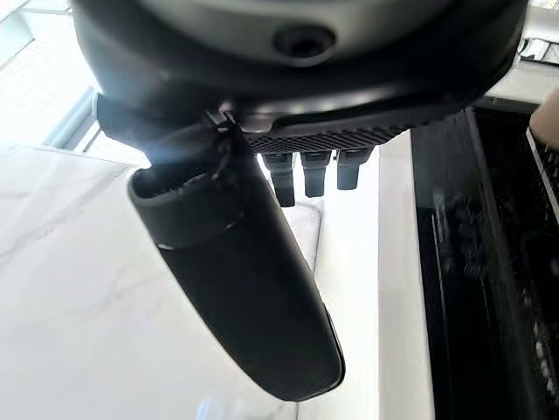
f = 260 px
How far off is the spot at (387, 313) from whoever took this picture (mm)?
I'd say 233 mm.
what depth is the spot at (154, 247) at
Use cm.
Maybe 78.7 cm.
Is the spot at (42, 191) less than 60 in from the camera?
Yes.
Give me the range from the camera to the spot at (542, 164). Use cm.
That's 36.2 cm.
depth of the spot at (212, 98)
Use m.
0.050 m from the camera.
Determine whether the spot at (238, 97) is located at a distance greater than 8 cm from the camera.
No.
